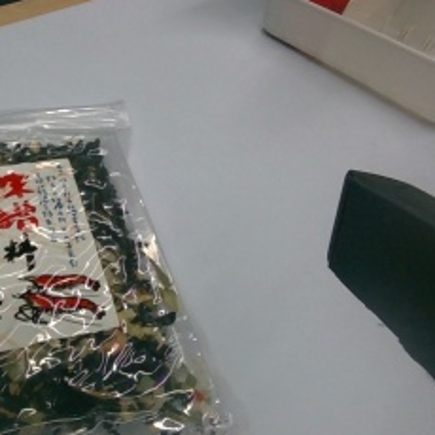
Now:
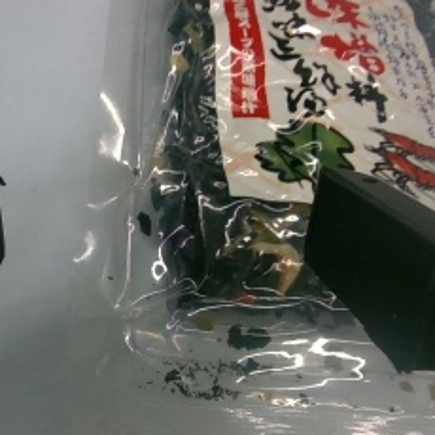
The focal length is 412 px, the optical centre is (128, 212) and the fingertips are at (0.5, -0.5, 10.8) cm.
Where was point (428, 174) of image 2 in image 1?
[64, 300]
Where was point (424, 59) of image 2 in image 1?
[76, 203]
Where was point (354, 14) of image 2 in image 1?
[22, 184]
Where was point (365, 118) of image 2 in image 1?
[16, 271]
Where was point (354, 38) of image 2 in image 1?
[16, 207]
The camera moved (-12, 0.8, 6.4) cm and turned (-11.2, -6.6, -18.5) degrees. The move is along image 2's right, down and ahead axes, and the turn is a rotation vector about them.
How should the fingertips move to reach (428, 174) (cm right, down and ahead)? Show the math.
Match in image 1: (64, 300)
Lens distortion: small
Corrected for the turn = (64, 300) rotated by (11.2, 6.6, 18.5) degrees = (101, 202)
Disparity in x = 101 − 428 = -327 px
Pixels from centre = 101 − 128 = -27 px
Depth = (focal length × move right − pixels from centre × move ahead) / disparity = (412 × (-12) − (-27) × 6.4) / (-327) = (-4944 − (-172.8)) / (-327) = -4771.2 / (-327) = 14.6 cm
Right of the camera ≈ 10.8 cm
Down from the camera ≈ -1.3 cm
From the fingertips = (right, down, depth) − fingertips = (10.8, -1.3, 14.6) − (0.5, -0.5, 10.8) = (10.3, -0.8, 3.8) cm
Between the fingers? no
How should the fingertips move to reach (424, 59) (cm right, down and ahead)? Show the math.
Match in image 1: (76, 203)
Lens distortion: small
Corrected for the turn = (76, 203) rotated by (11.2, 6.6, 18.5) degrees = (141, 114)
Disparity in x = 141 − 424 = -283 px
Pixels from centre = 141 − 128 = 13 px
Depth = (focal length × move right − pixels from centre × move ahead) / disparity = (412 × (-12) − 13 × 6.4) / (-283) = (-4944 − 83.2) / (-283) = -5027.2 / (-283) = 17.8 cm
Right of the camera ≈ 13.0 cm
Down from the camera ≈ -6.7 cm
From the fingertips = (right, down, depth) − fingertips = (13.0, -6.7, 17.8) − (0.5, -0.5, 10.8) = (12.5, -6.2, 7.0) cm
Between the fingers? no
